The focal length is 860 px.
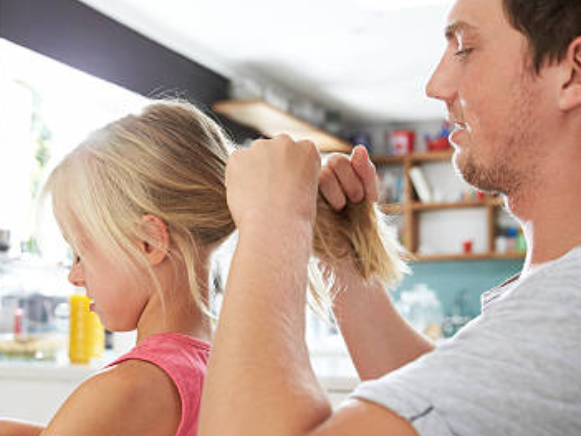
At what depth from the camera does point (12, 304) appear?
2.97 m

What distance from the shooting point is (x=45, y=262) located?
3.09m

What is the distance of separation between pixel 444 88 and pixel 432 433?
1.41ft

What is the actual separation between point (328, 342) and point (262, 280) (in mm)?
4182

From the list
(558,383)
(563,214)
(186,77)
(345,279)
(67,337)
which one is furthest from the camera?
(186,77)

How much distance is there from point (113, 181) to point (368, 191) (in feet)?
1.24

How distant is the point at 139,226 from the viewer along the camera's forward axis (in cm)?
121

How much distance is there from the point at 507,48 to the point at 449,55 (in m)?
0.07

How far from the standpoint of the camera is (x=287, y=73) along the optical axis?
5.63 metres

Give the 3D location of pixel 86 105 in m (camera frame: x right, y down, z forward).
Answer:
(-1.04, -0.58, 4.36)

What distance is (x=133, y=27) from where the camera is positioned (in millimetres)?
4517

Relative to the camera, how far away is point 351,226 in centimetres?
113

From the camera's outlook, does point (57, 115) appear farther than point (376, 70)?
No

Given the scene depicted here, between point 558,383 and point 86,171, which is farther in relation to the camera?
point 86,171

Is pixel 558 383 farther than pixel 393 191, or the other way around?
pixel 393 191

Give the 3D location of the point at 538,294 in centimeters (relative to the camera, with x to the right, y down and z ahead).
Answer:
(21, 6, 72)

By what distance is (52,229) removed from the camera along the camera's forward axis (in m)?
1.37

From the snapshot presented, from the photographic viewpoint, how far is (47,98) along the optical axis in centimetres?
409

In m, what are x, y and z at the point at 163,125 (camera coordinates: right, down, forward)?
(-0.19, -0.14, 1.27)

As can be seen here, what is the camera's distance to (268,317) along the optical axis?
75cm

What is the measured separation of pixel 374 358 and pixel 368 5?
3361mm

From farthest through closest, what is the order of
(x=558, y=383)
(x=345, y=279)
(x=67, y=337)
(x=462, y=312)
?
(x=462, y=312), (x=67, y=337), (x=345, y=279), (x=558, y=383)

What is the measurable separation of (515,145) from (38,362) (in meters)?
2.04
